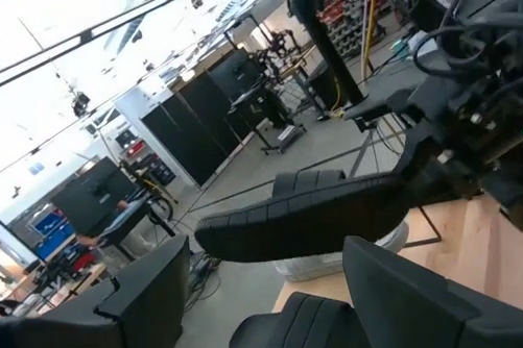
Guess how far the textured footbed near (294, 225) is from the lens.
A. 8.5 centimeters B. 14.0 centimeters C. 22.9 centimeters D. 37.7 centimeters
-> D. 37.7 centimeters
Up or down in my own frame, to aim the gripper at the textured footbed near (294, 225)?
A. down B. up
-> A. down
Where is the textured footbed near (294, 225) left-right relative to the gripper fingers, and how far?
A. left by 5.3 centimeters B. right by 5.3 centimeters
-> B. right by 5.3 centimeters
